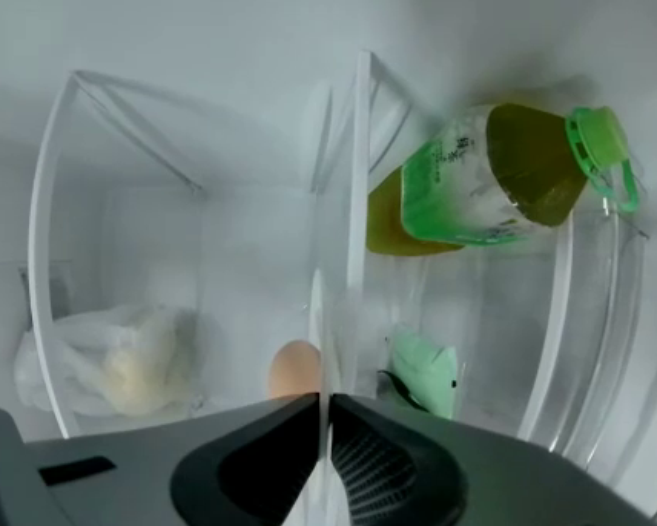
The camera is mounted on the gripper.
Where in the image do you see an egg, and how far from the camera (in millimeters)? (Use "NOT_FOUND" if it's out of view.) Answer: [292, 370], 143 mm
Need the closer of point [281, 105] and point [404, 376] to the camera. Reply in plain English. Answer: Should be point [281, 105].
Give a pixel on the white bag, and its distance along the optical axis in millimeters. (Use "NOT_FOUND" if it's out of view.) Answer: [125, 367], 198 mm
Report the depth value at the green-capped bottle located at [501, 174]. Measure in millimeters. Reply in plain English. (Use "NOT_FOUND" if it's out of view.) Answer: The depth is 111 mm.
